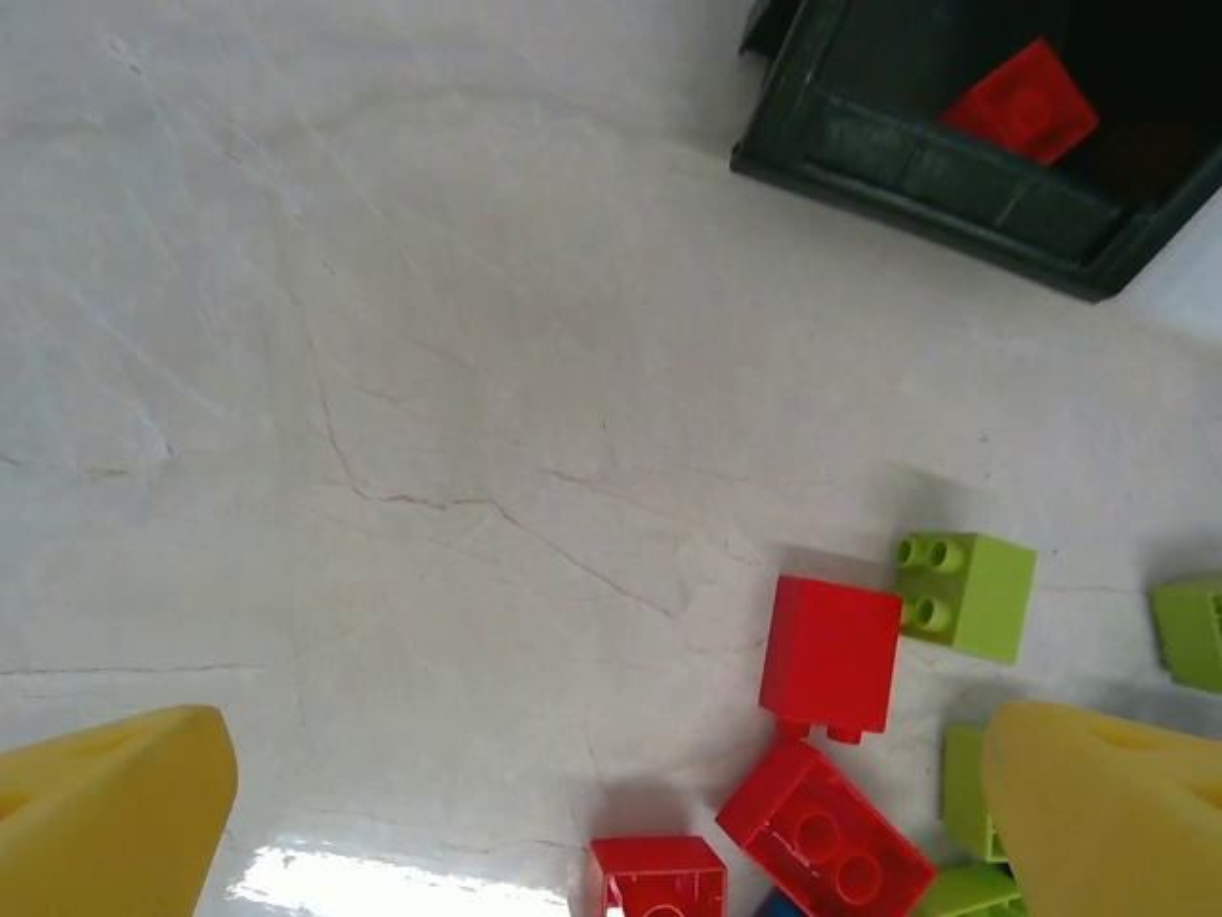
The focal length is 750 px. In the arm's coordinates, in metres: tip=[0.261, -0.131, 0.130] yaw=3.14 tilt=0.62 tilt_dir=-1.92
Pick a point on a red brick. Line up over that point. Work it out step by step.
Red brick: at (1024, 106)
Spot straight below the gripper: (503, 644)
Offset right in the image: about 0.150 m
Offset up in the image: about 0.155 m
Image right, in the arm's axes = (cos(yaw), sin(yaw)) = (cos(3.14), sin(3.14)) = (-1.000, 0.002)
Image up, in the arm's axes = (-sin(yaw), cos(yaw)) = (-0.002, -1.000)
Move = offset right * image right + offset up * image up = 0.150 * (-1.000, 0.002) + 0.155 * (-0.002, -1.000) = (-0.150, -0.155) m
Goal = tip + move = (0.261, -0.131) + (-0.150, -0.155) = (0.111, -0.286) m
Length of the move = sqrt((-0.150)^2 + (-0.155)^2) = 0.216 m
Already lined up (within 0.02 m)? 0.216 >= 0.02, so no
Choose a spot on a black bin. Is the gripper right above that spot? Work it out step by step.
Black bin: at (898, 182)
Spot straight below the gripper: (503, 644)
Offset right in the image: about 0.101 m
Offset up in the image: about 0.122 m
Image right, in the arm's axes = (cos(yaw), sin(yaw)) = (cos(3.14), sin(3.14)) = (-1.000, 0.002)
Image up, in the arm's axes = (-sin(yaw), cos(yaw)) = (-0.002, -1.000)
Move = offset right * image right + offset up * image up = 0.101 * (-1.000, 0.002) + 0.122 * (-0.002, -1.000) = (-0.101, -0.122) m
Goal = tip + move = (0.261, -0.131) + (-0.101, -0.122) = (0.160, -0.253) m
Length of the move = sqrt((-0.101)^2 + (-0.122)^2) = 0.158 m
Lined up (within 0.02 m)? 0.158 >= 0.02, so no
